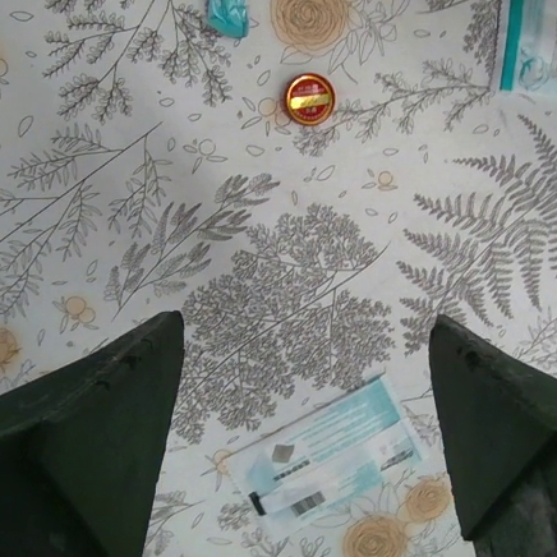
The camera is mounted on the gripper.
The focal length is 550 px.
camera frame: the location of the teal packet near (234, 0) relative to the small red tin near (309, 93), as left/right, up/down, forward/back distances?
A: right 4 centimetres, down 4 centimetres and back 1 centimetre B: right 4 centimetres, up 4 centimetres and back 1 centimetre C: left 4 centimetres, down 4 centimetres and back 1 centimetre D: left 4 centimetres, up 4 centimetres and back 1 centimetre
D
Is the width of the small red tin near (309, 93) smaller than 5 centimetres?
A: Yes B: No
A
